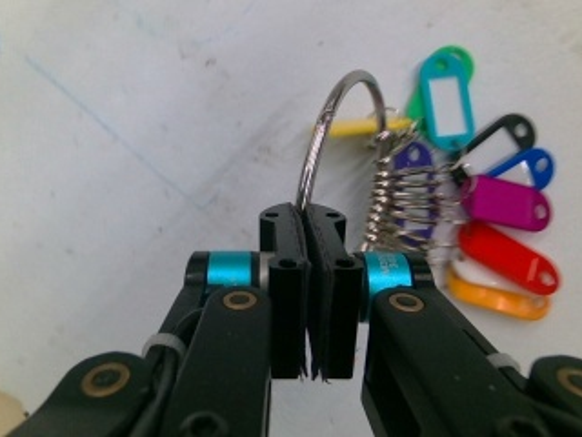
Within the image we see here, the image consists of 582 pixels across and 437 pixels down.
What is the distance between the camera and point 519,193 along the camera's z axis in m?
0.191

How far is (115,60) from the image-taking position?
7.85 inches

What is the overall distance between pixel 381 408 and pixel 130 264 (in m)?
0.156

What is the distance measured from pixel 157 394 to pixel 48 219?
17.8 centimetres

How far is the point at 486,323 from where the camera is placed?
0.198 metres

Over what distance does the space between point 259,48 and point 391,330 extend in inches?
6.86

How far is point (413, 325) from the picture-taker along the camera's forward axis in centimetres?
6.8

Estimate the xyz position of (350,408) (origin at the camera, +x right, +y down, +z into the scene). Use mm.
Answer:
(28, 93, 194)

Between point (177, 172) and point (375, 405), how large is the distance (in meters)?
0.154

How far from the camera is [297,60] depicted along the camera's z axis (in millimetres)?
202

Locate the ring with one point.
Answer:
[333,137]

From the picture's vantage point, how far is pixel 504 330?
0.198m

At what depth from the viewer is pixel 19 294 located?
0.192 meters

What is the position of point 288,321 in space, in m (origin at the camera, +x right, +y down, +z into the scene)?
(-0.001, 0.021, 0.082)

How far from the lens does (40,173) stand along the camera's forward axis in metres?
0.195
